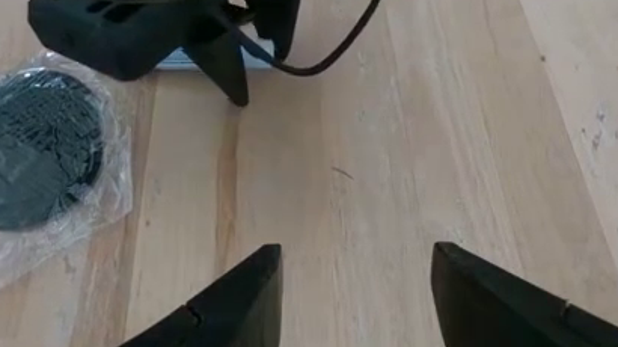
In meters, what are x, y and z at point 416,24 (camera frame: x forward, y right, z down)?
(0.316, 0.070, -0.096)

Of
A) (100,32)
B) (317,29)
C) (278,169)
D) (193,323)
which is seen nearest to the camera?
(193,323)

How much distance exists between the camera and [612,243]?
0.244m

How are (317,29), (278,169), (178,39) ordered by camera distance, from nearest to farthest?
1. (178,39)
2. (278,169)
3. (317,29)

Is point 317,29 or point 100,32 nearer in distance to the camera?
point 100,32

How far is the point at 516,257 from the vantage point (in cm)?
23.8

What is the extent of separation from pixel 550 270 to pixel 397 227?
7.7 centimetres

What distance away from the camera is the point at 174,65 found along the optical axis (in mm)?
282

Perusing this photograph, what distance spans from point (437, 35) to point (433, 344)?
192 mm

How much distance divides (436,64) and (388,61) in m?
0.030

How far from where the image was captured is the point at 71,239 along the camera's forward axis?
0.769 ft

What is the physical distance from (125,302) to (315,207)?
100 millimetres

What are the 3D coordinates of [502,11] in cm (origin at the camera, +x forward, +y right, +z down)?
(32.5, 12.9, -10.8)

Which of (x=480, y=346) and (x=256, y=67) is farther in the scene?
(x=256, y=67)

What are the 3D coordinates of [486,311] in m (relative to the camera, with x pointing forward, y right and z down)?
(0.079, 0.029, 0.023)

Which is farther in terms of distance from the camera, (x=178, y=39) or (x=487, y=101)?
(x=487, y=101)

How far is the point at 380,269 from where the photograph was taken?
233mm

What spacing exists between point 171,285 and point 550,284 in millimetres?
180

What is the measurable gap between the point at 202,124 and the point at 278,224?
73 millimetres

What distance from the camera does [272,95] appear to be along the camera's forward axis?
11.13 inches

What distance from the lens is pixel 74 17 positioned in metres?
0.170

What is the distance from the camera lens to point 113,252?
0.763ft

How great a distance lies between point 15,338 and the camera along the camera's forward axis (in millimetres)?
211
